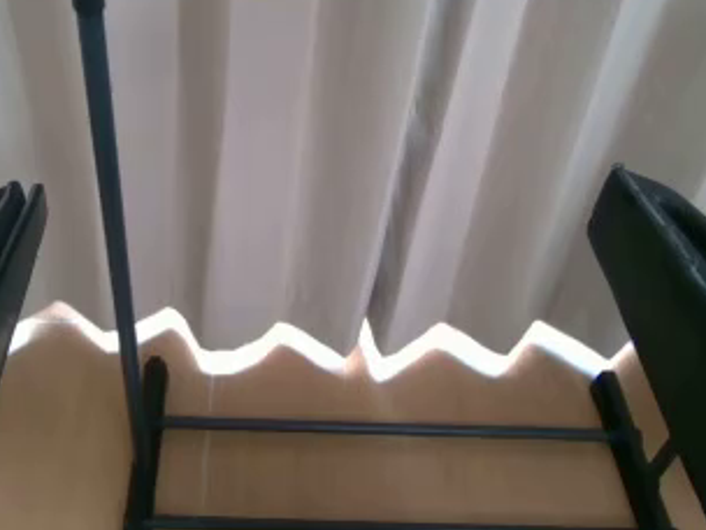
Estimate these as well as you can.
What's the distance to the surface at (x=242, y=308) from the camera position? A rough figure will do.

1.2 meters

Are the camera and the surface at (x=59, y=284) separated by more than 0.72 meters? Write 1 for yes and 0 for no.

1

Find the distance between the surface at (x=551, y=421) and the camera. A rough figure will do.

1.3 meters

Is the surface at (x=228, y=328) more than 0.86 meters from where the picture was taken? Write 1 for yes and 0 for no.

1

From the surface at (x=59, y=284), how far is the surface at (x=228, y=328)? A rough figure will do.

0.3 meters

